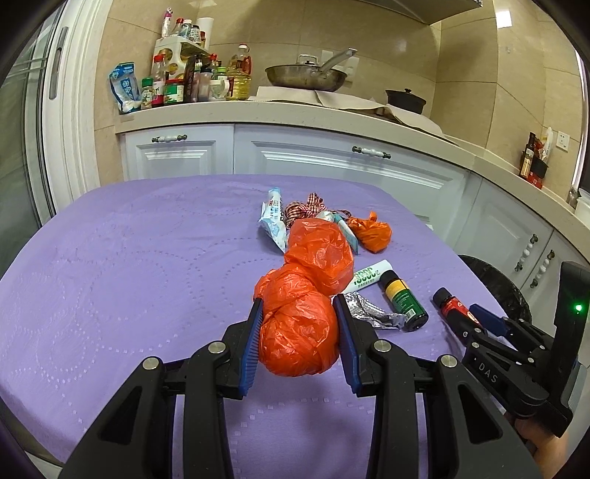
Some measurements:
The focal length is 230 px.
For my depth test, please say which of pixel [260, 255] and pixel [199, 139] is the farther object. Answer: Pixel [199, 139].
Which is the far one, pixel [208, 225] or pixel [480, 175]? Answer: Pixel [480, 175].
Based on this photo, what's the distance between pixel [455, 337] and pixel [208, 225]? Answer: About 0.332 m.
